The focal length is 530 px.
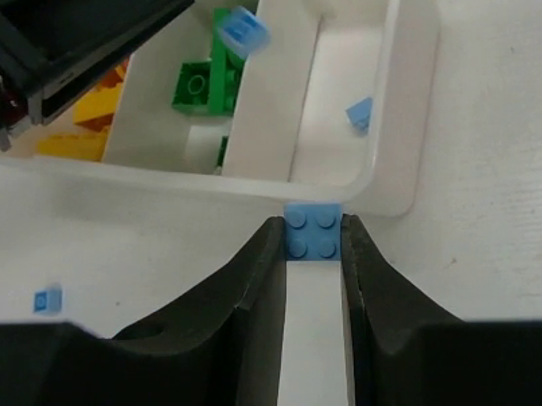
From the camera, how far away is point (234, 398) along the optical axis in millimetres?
68

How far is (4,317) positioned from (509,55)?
1.326ft

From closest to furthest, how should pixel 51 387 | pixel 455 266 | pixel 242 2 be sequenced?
pixel 51 387
pixel 455 266
pixel 242 2

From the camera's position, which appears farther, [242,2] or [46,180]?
[46,180]

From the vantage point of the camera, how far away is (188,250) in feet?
1.162

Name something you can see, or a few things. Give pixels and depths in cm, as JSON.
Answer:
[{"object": "small blue brick", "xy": [312, 227], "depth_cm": 14.4}]

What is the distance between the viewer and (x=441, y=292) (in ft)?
0.864

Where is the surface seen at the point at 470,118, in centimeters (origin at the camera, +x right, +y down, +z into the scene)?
(10.6, -4.5, 27.2)

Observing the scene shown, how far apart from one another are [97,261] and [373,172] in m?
0.262

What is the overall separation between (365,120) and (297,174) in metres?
0.054

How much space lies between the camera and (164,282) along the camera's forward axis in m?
0.359

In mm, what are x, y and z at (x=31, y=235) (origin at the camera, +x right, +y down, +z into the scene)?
(-185, 25, 440)

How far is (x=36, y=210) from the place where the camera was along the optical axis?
1.458ft

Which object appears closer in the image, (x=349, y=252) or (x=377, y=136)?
(x=349, y=252)

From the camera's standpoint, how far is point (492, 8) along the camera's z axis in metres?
0.276

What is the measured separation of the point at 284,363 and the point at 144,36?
187mm

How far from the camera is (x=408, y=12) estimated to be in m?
0.216

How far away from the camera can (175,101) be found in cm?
34.9
